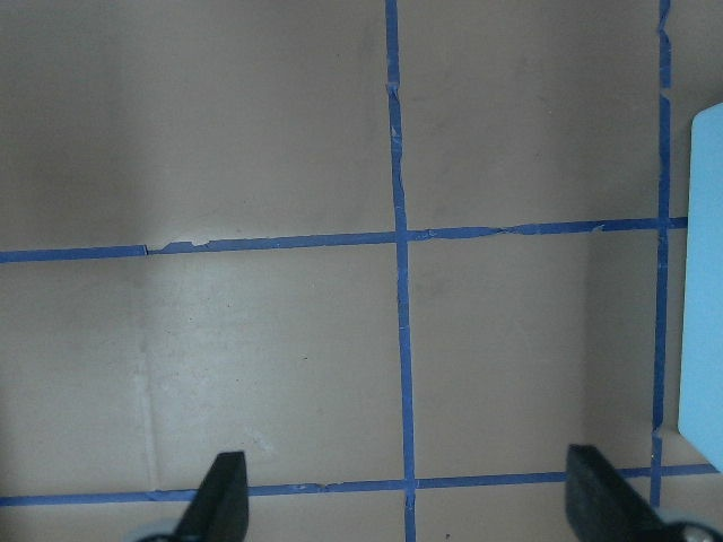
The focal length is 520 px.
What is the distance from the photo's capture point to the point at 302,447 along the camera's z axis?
19.98 inches

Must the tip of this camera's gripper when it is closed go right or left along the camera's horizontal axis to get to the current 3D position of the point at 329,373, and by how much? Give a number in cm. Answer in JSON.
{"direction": "left", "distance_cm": 4.4}

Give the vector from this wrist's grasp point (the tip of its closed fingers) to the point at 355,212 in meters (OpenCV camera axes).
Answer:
(-0.019, -0.112, 0.313)

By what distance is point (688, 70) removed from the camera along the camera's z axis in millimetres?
454

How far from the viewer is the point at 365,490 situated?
515mm

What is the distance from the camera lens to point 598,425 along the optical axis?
503mm

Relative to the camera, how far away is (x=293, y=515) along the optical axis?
20.40 inches

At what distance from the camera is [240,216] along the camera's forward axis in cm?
47.3

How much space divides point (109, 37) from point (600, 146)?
1.436 ft

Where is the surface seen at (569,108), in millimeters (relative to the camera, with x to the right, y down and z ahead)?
(181, -144, 459)

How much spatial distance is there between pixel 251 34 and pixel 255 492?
42.6 centimetres

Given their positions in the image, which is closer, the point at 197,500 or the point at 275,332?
the point at 197,500

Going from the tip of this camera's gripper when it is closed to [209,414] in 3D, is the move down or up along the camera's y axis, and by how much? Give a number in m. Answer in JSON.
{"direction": "down", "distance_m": 0.078}

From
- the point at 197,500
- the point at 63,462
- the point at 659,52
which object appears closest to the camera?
the point at 197,500

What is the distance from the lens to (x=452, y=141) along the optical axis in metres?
0.463

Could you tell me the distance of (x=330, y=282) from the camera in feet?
1.585

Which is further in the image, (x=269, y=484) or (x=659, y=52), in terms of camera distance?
(x=269, y=484)

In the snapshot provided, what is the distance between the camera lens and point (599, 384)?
19.58 inches

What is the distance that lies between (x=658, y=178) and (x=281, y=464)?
43.9 centimetres

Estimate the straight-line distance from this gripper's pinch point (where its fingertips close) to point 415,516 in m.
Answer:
0.405

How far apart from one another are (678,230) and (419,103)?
0.262 meters

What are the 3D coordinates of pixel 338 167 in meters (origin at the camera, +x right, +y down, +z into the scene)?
(-0.022, -0.094, 0.467)

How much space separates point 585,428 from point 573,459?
0.410m

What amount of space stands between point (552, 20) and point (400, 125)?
15.6 centimetres

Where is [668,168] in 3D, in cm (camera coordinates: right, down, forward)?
(27.3, -9.3, 46.7)

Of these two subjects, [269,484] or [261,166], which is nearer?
[261,166]

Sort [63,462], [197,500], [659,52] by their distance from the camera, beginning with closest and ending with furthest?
[197,500] < [659,52] < [63,462]
